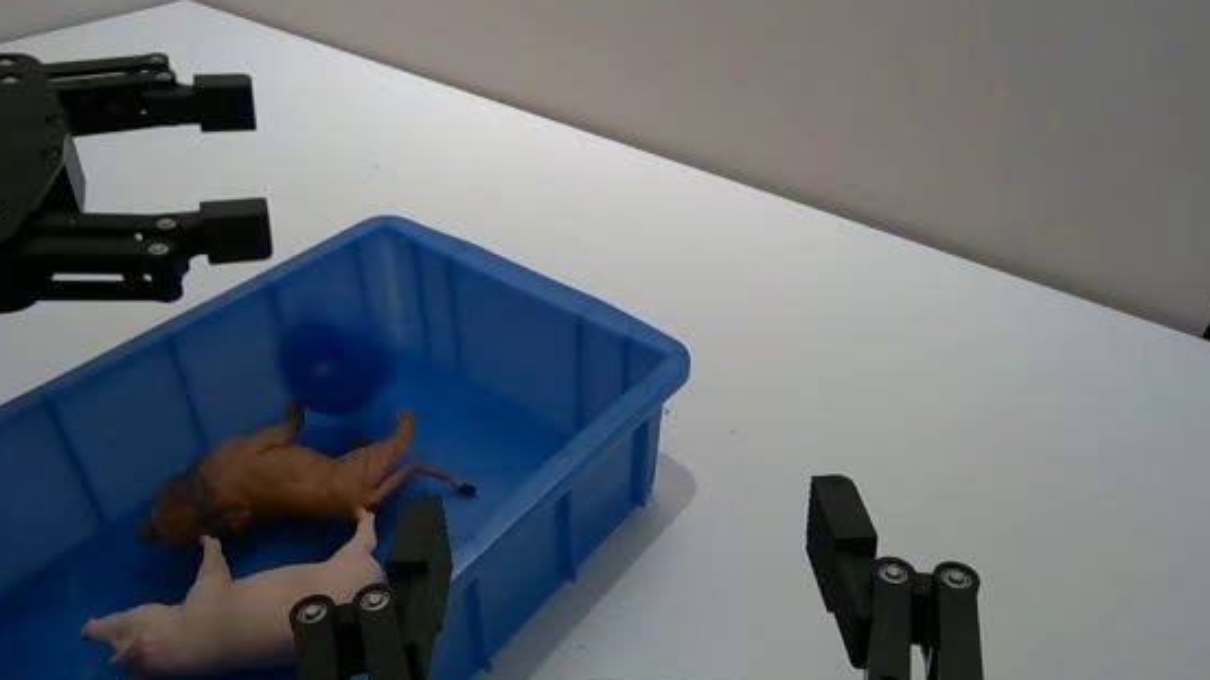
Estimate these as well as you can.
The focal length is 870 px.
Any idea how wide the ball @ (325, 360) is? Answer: 47mm
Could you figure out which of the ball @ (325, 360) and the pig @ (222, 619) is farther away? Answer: The ball
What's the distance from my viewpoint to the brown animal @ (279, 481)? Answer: 329mm
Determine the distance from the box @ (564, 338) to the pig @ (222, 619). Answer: 164mm
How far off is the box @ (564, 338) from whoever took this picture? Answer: 368mm
